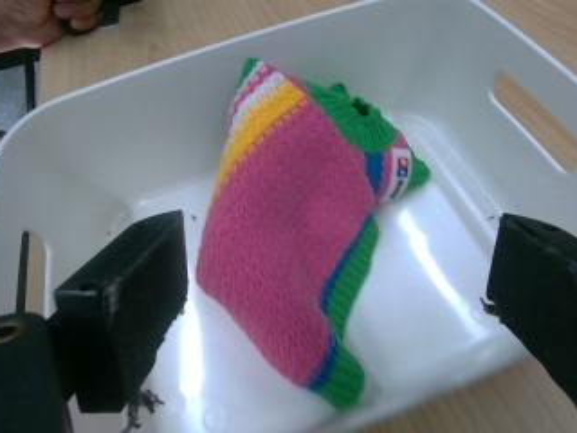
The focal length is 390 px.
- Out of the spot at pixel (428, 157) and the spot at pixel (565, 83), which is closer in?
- the spot at pixel (565, 83)
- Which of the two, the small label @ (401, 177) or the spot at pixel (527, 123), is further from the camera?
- the spot at pixel (527, 123)
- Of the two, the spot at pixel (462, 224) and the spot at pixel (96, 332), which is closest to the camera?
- the spot at pixel (96, 332)
